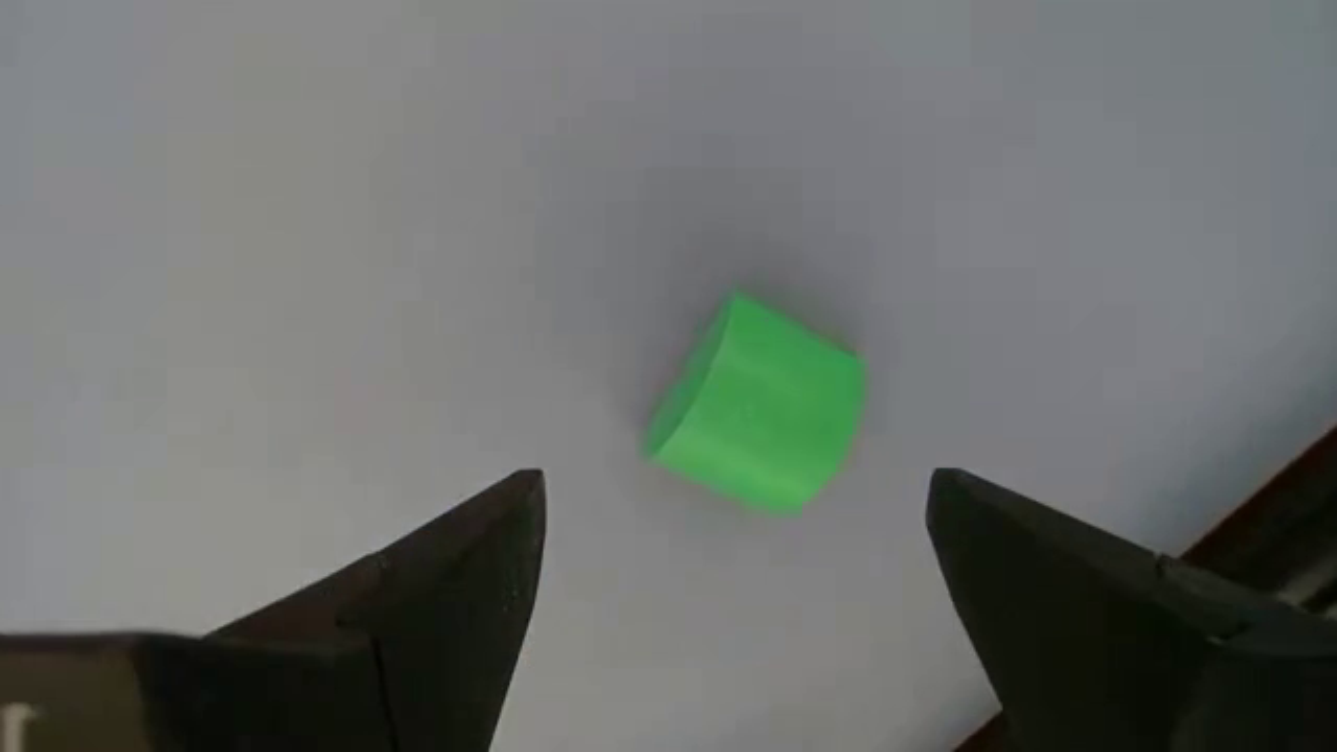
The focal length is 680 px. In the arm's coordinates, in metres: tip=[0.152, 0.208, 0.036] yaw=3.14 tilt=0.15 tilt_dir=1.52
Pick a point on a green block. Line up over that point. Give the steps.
Green block: at (757, 404)
Going straight down, the gripper lands at: (728, 428)
Offset right in the picture ~ 0.006 m
Offset up in the picture ~ 0.003 m
Picture right, in the arm's axes = (cos(yaw), sin(yaw)) = (cos(3.14), sin(3.14)) = (-1.000, 0.002)
Picture up, in the arm's axes = (-sin(yaw), cos(yaw)) = (-0.002, -1.000)
Move = offset right * picture right + offset up * picture up = 0.006 * (-1.000, 0.002) + 0.003 * (-0.002, -1.000) = (-0.006, -0.003) m
Target = tip + move = (0.152, 0.208) + (-0.006, -0.003) = (0.146, 0.205) m
Distance to move = sqrt((-0.006)**2 + (-0.003)**2) = 0.007 m
Lined up to begin with (within 0.02 m)? 0.007 < 0.02, so yes
